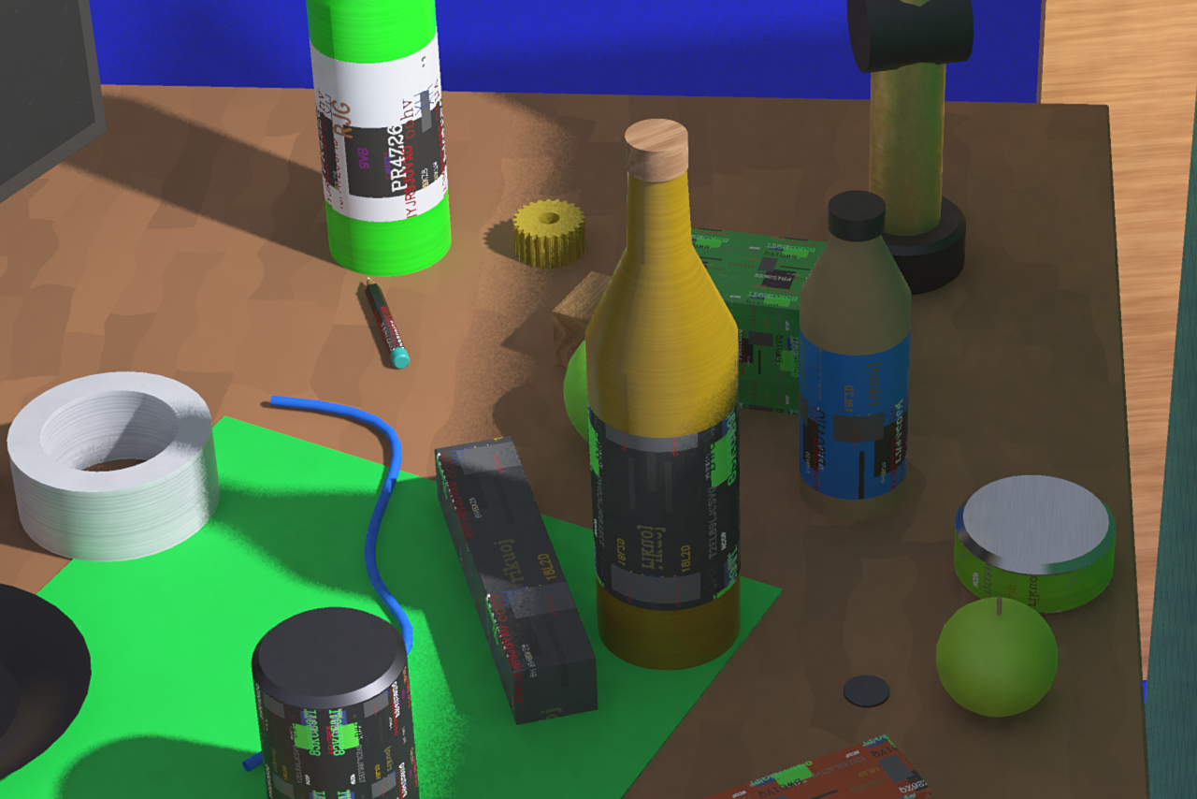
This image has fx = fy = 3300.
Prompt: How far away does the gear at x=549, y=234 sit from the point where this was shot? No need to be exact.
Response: Depth: 2.0 metres.

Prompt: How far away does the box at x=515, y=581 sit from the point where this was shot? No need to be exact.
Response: Depth: 1.7 metres.

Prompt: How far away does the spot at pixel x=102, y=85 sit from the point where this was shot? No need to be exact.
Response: Depth: 2.2 metres.

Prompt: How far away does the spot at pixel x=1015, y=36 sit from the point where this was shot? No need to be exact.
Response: Depth: 3.6 metres.

